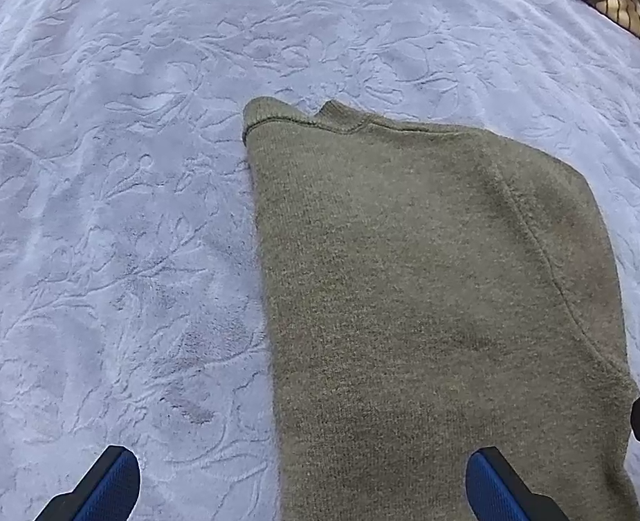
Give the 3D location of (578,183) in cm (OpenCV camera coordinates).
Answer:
(19.4, -6.5, 27.8)

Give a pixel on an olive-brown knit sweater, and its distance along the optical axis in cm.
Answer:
(428, 335), 22.4 cm

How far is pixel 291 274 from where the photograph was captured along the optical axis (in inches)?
9.35

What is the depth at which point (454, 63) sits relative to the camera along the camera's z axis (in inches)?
13.48

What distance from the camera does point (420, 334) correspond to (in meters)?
0.225

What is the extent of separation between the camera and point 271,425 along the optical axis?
21.1 centimetres

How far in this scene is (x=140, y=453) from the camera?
198 millimetres

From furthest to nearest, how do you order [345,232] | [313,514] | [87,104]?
[87,104]
[345,232]
[313,514]

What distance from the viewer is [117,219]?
26.0cm

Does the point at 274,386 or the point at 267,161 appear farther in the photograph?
the point at 267,161

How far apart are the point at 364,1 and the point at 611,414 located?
40.5 cm

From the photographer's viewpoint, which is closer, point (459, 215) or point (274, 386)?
point (274, 386)

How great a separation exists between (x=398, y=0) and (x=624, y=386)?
392mm

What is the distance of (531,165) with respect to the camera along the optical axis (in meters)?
0.278

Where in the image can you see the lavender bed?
(55,204)

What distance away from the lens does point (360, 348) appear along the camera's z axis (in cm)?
22.0

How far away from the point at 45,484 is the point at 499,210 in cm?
32.8

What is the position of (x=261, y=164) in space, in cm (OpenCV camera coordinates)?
(-3.7, -6.2, 26.8)

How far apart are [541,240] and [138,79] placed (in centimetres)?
33.1
